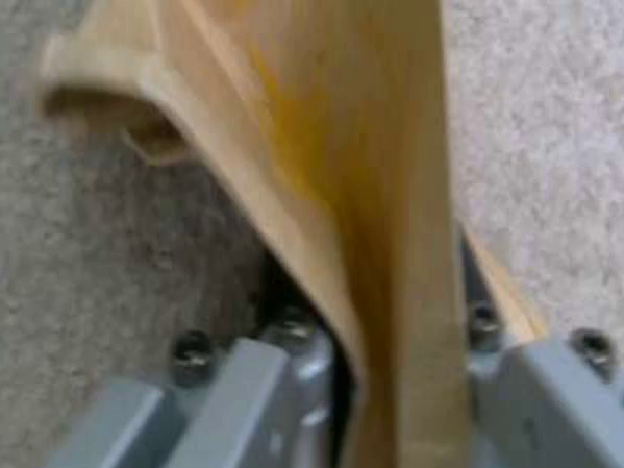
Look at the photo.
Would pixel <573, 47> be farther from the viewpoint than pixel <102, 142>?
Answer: Yes
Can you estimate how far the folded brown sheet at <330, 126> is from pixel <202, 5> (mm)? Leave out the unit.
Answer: 35
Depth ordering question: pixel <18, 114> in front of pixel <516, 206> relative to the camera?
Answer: Yes
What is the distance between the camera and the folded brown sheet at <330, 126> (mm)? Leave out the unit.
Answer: 116
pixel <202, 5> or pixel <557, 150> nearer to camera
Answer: pixel <202, 5>
